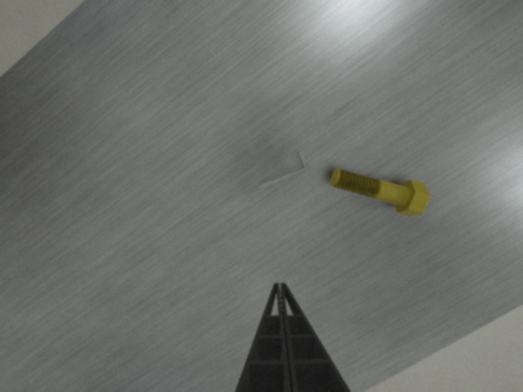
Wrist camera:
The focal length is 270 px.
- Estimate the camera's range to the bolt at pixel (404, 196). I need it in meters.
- 0.265 m.
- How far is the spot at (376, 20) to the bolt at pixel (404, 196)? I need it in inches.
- My estimate is 6.5 in.
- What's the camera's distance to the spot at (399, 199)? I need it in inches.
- Estimated at 10.5 in.
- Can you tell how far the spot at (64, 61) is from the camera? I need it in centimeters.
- I'd say 25.7 cm.
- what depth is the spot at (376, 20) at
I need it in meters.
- It's about 0.251 m away.
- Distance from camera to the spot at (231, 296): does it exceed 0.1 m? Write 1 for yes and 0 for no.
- 1
